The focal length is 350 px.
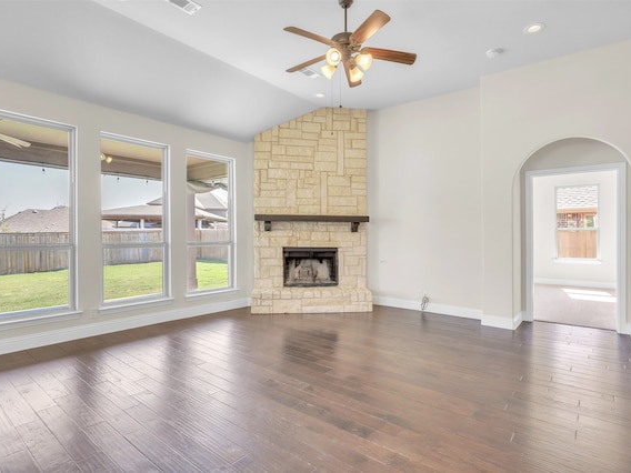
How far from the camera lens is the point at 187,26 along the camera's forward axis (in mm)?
3504

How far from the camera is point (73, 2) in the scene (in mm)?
3097

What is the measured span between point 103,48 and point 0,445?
3490mm

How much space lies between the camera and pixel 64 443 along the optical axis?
2.17m

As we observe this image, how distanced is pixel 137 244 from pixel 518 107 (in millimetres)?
5382

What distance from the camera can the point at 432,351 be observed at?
371cm

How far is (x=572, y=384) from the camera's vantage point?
9.34 feet

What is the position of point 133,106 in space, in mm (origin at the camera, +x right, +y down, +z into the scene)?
(-2328, -1676, 4528)

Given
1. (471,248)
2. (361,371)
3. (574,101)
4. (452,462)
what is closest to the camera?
(452,462)

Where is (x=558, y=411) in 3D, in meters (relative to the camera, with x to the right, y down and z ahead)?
(1.73, 1.25, 2.43)

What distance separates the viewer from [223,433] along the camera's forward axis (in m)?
2.25

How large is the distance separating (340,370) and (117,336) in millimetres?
2878

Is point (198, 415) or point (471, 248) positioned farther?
point (471, 248)

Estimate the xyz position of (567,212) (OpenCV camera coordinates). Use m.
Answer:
(5.88, -0.56, 7.93)

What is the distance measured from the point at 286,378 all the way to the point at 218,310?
2.92 m

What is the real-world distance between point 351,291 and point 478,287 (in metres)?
1.91

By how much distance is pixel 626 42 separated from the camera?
12.1 ft

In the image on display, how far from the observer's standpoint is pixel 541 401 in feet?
8.44

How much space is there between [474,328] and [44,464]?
4444 millimetres

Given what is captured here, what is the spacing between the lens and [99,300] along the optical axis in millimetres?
4422

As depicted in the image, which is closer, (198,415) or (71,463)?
(71,463)

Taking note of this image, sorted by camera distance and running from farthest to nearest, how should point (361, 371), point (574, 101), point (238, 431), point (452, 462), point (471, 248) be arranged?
point (471, 248), point (574, 101), point (361, 371), point (238, 431), point (452, 462)

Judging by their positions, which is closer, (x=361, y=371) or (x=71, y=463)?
(x=71, y=463)
